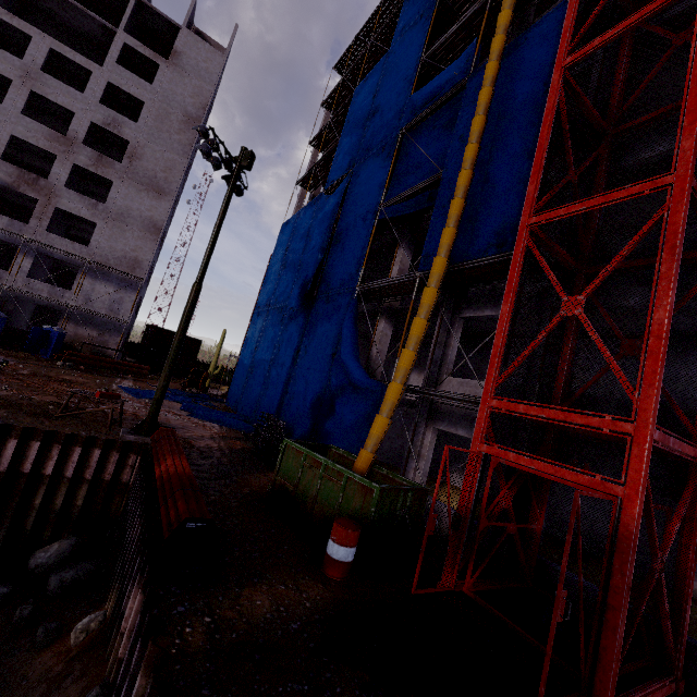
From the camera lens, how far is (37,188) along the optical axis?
27844 millimetres

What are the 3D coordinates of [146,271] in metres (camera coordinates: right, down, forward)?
(-18.53, -7.04, 31.97)

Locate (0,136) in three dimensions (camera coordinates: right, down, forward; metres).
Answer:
(-26.63, -16.21, 26.67)

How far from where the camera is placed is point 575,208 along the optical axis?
22.0 ft

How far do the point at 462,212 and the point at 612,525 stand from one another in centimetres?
870

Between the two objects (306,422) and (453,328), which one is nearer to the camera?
(453,328)

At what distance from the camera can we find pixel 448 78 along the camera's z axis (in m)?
14.3

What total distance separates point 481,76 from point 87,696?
18.6 m

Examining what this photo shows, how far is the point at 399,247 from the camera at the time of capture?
16859mm

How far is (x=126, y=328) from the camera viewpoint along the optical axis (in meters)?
31.3

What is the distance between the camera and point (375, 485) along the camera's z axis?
718 cm

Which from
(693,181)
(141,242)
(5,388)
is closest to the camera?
(693,181)

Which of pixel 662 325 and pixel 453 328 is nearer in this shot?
pixel 662 325

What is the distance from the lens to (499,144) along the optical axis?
34.9 feet

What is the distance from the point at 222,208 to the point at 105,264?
23712mm

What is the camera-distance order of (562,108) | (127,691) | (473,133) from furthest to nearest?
(473,133), (562,108), (127,691)

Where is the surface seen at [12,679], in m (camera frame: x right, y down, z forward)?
(-6.19, 6.09, 6.42)

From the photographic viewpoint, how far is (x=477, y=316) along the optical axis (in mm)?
11867

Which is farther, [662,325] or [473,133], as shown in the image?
[473,133]

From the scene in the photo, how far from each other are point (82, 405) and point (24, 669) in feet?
32.5

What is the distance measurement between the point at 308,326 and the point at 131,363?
19960 millimetres

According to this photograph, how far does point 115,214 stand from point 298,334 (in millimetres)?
23577

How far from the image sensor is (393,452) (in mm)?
18969
